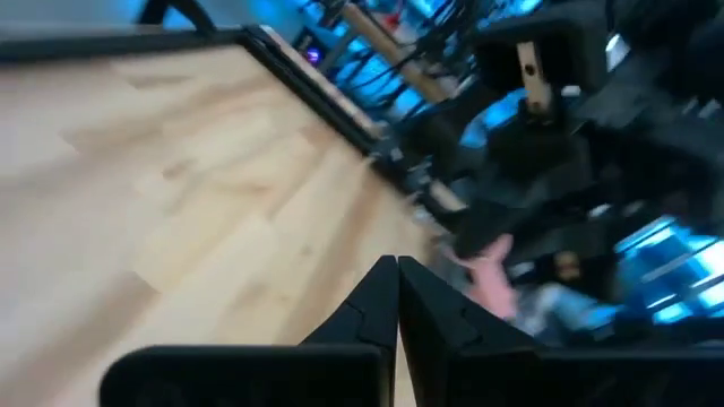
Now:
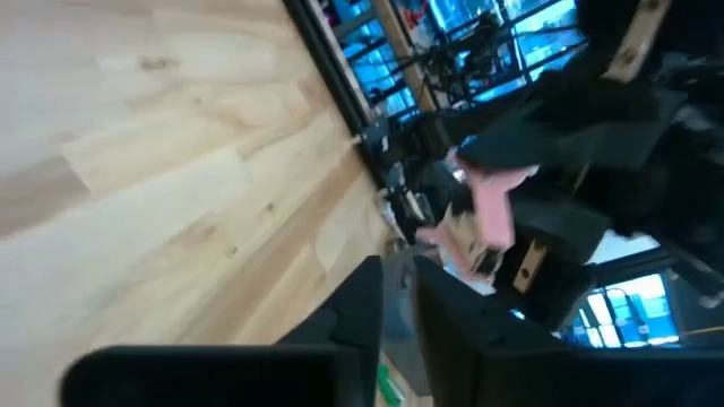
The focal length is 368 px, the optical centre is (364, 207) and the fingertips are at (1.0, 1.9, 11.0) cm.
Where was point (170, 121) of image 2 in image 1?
[199, 211]
